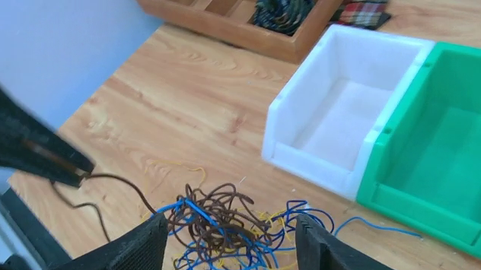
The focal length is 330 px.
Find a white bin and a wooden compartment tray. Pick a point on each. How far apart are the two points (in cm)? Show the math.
White bin: at (334, 104), depth ≈ 43.4 cm
Wooden compartment tray: at (218, 18), depth ≈ 50.8 cm
Difference across the image ≈ 22.1 cm
Depth difference = 50.8 - 43.4 = 7.4 cm
Straight-line distance = sqrt(difference across the image^2 + depth difference^2) = sqrt(22.1^2 + 7.4^2) = 23.3 cm
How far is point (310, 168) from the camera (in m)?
0.356
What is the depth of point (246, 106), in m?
0.483
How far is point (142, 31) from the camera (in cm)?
68.1
